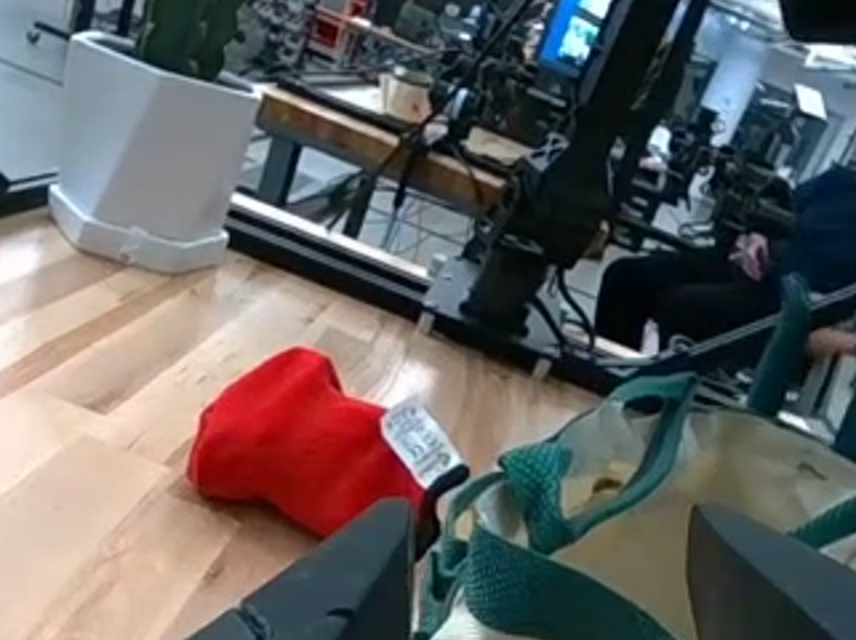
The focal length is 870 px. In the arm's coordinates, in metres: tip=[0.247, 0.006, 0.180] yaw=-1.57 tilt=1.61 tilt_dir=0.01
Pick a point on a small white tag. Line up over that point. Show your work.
Small white tag: pixel (412, 433)
Spot straight below the gripper: below the picture
Error right in the picture ≈ -0.008 m
Error up in the picture ≈ 0.269 m
Picture right, in the arm's axes = (cos(yaw), sin(yaw)) = (cos(-1.57), sin(-1.57)) = (0.001, -1.000)
Picture up, in the arm's axes = (-sin(yaw), cos(yaw)) = (1.000, 0.001)
Move = error right × picture right + error up × picture up = -0.008 × (0.001, -1.000) + 0.269 × (1.000, 0.001) = (0.269, 0.008) m
Goal = tip + move = (0.247, 0.006) + (0.269, 0.008) = (0.516, 0.014) m
Distance to move = √(0.269² + 0.008²) = 0.269 m
Lined up already (within 0.02 m)? 0.269 ≥ 0.02, so no
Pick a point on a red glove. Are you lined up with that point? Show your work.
Red glove: pixel (289, 449)
Spot straight below the gripper: below the picture
Error right in the picture ≈ -0.058 m
Error up in the picture ≈ 0.273 m
Picture right, in the arm's axes = (cos(yaw), sin(yaw)) = (cos(-1.57), sin(-1.57)) = (0.001, -1.000)
Picture up, in the arm's axes = (-sin(yaw), cos(yaw)) = (1.000, 0.001)
Move = error right × picture right + error up × picture up = -0.058 × (0.001, -1.000) + 0.273 × (1.000, 0.001) = (0.273, 0.058) m
Goal = tip + move = (0.247, 0.006) + (0.273, 0.058) = (0.520, 0.064) m
Distance to move = √(0.273² + 0.058²) = 0.279 m
Lined up (within 0.02 m)? 0.279 ≥ 0.02, so no
